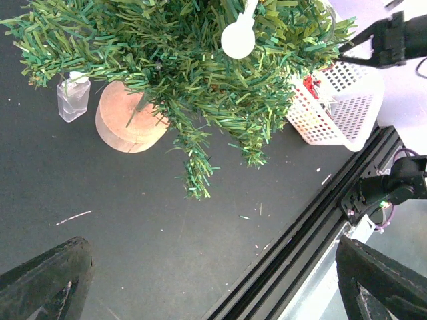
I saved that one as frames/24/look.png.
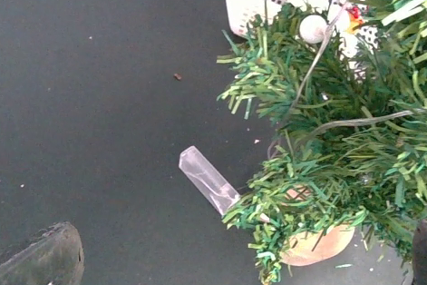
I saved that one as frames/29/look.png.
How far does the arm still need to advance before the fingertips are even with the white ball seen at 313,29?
about 13.0 centimeters
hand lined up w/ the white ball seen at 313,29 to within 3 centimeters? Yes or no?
no
